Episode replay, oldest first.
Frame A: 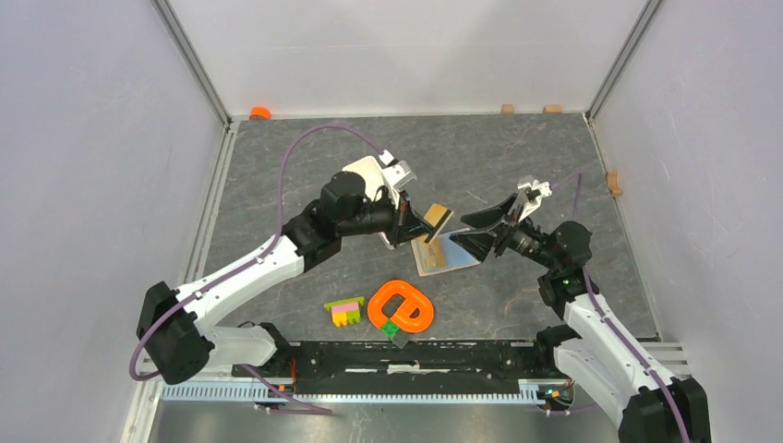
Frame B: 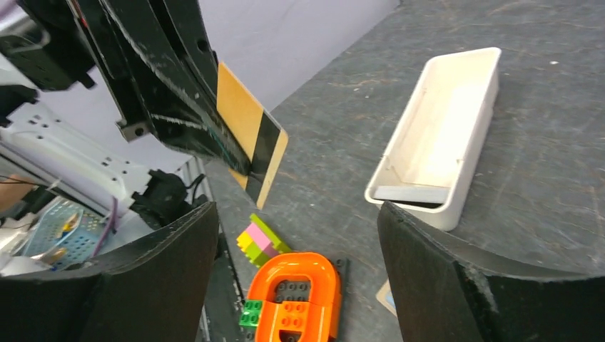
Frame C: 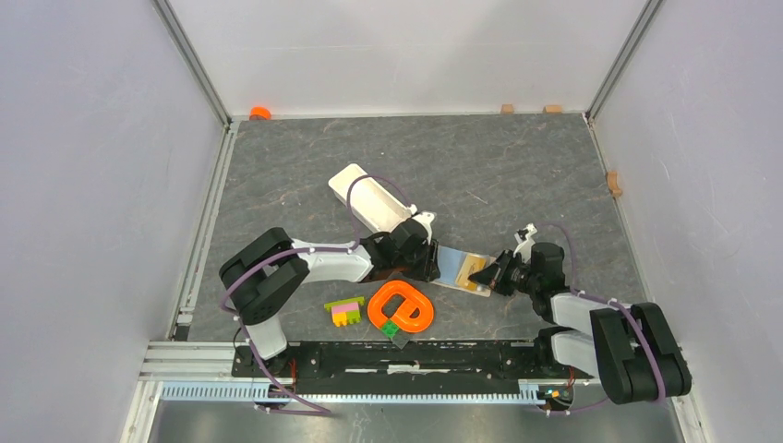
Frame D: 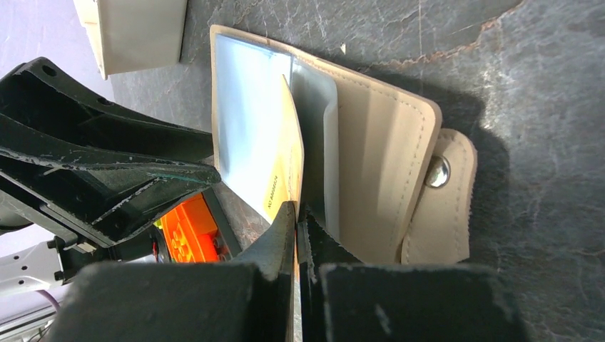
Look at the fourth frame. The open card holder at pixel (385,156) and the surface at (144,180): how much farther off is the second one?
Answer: The surface at (144,180) is farther by 9.0 cm.
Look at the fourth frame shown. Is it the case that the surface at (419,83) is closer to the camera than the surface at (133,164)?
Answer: yes
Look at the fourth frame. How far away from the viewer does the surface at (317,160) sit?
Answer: About 12.5 cm from the camera.
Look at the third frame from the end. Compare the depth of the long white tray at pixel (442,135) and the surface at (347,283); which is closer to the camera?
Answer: It looks like the surface at (347,283) is nearer.
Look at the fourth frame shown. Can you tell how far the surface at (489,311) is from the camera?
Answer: Depth: 3.1 cm.
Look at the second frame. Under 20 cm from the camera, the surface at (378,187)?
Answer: no
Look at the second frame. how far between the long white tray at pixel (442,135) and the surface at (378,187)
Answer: Looks like 14.6 cm.
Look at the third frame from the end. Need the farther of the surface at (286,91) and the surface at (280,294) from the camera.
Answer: It would be the surface at (286,91).
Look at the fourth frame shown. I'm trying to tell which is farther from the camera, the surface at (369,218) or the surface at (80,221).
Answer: The surface at (80,221) is more distant.
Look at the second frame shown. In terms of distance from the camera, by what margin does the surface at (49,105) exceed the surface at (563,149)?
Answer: 32.7 cm more distance.
